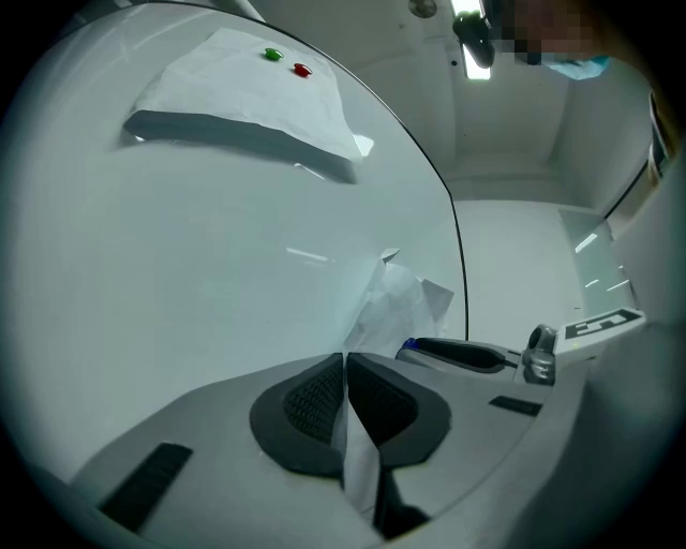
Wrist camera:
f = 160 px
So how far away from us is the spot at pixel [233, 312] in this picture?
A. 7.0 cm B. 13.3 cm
A.
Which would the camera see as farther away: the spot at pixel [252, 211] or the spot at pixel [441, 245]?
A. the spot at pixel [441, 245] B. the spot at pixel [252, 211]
A.
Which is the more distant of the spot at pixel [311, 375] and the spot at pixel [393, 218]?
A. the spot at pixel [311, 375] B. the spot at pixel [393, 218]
B.
